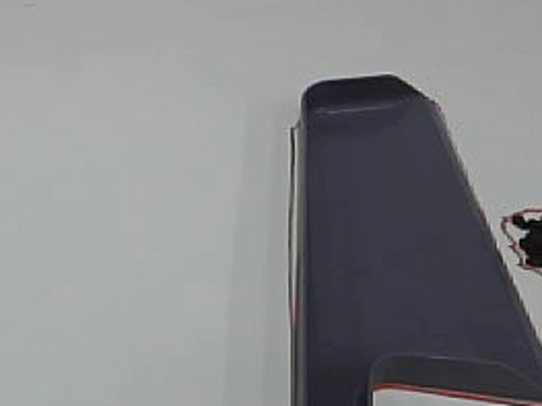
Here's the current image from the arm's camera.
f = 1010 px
Does the surface at 287,254 sit beyond the 50 in mark from the camera? Yes or no?
no
How far apart, point to point, are the surface at 209,351 and the surface at 365,283 (inches)?
3.6 in
distance from camera to the surface at 209,351 (inches)?
17.9 in
How far does the camera sit from the surface at 180,306 (inches)?
18.5 in
Estimate the distance from the camera to the surface at 326,242. Measure in inches.
20.4 in
